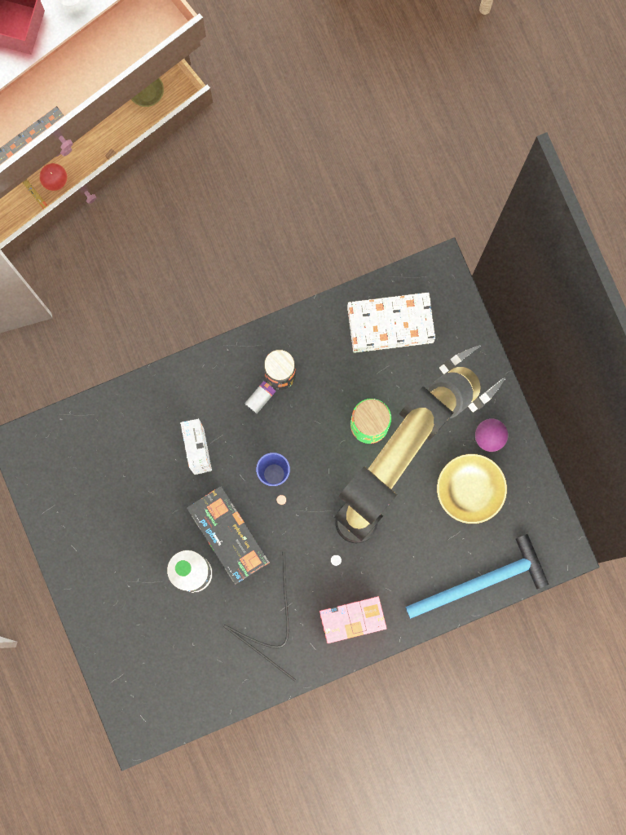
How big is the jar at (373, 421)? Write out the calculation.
Physical span: about 7.4 cm
Opposite edges: (352, 416), (389, 425)
Span in the image = sqrt((389 - 352)^2 + (425 - 416)^2) = 38 px
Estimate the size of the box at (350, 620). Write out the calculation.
Physical span: about 11.7 cm
Opposite edges: (324, 627), (381, 612)
Span in the image = sqrt((381 - 324)^2 + (627 - 612)^2) = 59 px
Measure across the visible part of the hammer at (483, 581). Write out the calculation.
Physical span: about 28.2 cm
Opposite edges: (408, 613), (537, 559)
Span in the image = sqrt((537 - 408)^2 + (613 - 559)^2) = 140 px
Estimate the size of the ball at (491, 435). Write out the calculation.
Physical span: about 6.6 cm
Opposite edges: (491, 418), (491, 451)
Span in the image = 451 - 418 = 33 px
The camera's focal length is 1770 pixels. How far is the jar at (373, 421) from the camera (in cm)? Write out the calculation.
Depth = focal length * physical span / span in the image = 1770 * 7.4 / 38 = 344.7 cm
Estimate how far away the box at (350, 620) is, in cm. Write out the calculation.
Depth = focal length * physical span / span in the image = 1770 * 11.7 / 59 = 351.0 cm
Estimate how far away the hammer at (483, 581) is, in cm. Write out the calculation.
Depth = focal length * physical span / span in the image = 1770 * 28.2 / 140 = 356.5 cm
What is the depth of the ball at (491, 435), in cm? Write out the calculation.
Depth = focal length * physical span / span in the image = 1770 * 6.6 / 33 = 354.0 cm
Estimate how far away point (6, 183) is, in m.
3.807
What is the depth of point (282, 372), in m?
3.489
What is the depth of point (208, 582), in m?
3.544
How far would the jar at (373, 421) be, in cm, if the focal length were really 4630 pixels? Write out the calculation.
Depth = focal length * physical span / span in the image = 4630 * 7.4 / 38 = 901.6 cm
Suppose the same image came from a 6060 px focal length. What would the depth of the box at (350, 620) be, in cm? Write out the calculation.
Depth = focal length * physical span / span in the image = 6060 * 11.7 / 59 = 1201.7 cm
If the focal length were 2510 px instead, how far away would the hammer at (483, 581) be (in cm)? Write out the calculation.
Depth = focal length * physical span / span in the image = 2510 * 28.2 / 140 = 505.6 cm
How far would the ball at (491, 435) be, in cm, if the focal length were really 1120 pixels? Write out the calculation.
Depth = focal length * physical span / span in the image = 1120 * 6.6 / 33 = 224.0 cm
